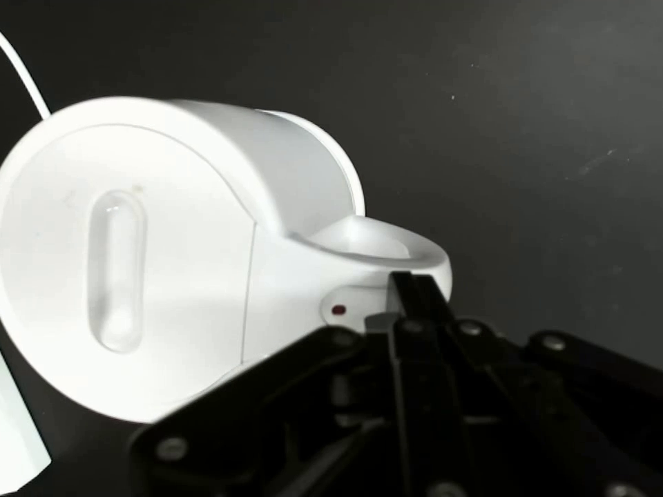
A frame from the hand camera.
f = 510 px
3D distance between point (41, 457) and point (83, 392) = 30.5 cm
which farther point (16, 427) vs the kettle at (188, 256) = point (16, 427)
point (348, 217) z distance from camera = 28.7 cm
nearer of point (41, 457) and point (277, 172) = point (277, 172)
